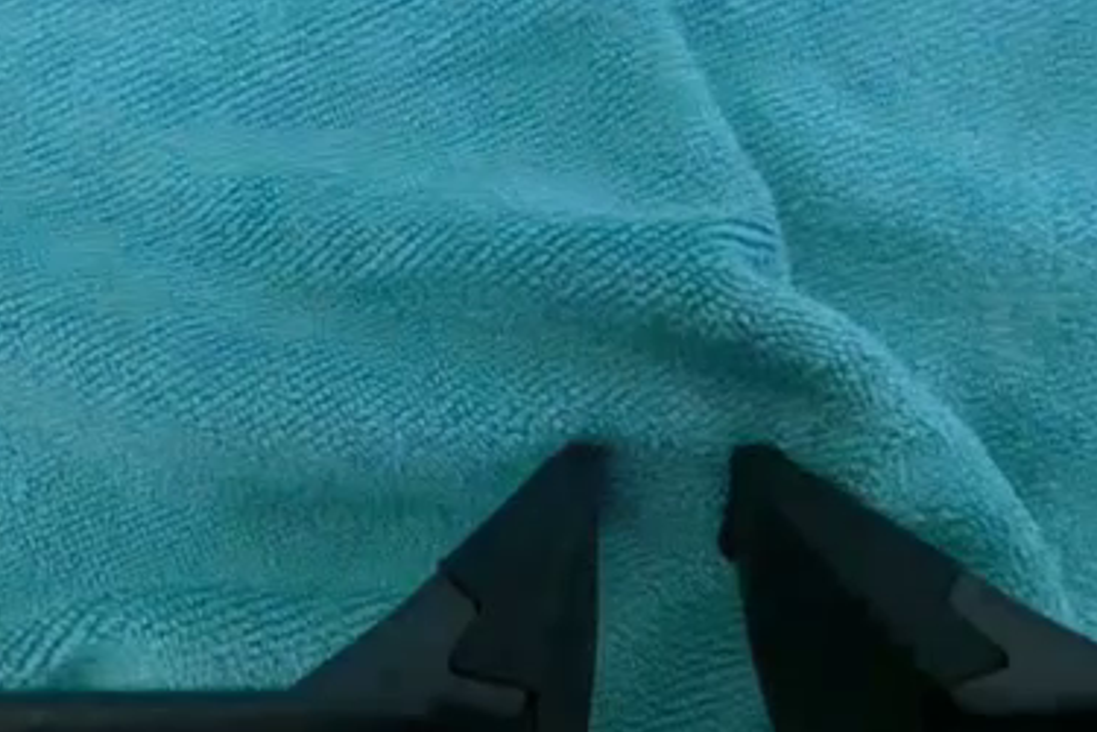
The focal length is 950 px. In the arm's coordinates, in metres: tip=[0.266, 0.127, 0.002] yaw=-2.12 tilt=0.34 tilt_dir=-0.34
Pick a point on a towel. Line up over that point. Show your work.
Towel: pixel (650, 423)
Spot straight below the gripper: (672, 486)
Error right in the picture ≈ -0.002 m
Error up in the picture ≈ 0.007 m
Picture right, in the arm's axes = (cos(yaw), sin(yaw)) = (cos(-2.12), sin(-2.12)) = (-0.522, -0.853)
Picture up, in the arm's axes = (-sin(yaw), cos(yaw)) = (0.853, -0.522)
Move = error right × picture right + error up × picture up = -0.002 × (-0.522, -0.853) + 0.007 × (0.853, -0.522) = (0.007, -0.002) m
Goal = tip + move = (0.266, 0.127) + (0.007, -0.002) = (0.273, 0.125) m
Length of the move = √(0.007² + (-0.002)²) = 0.007 m
Lined up already (within 0.02 m)? 0.007 < 0.02, so yes
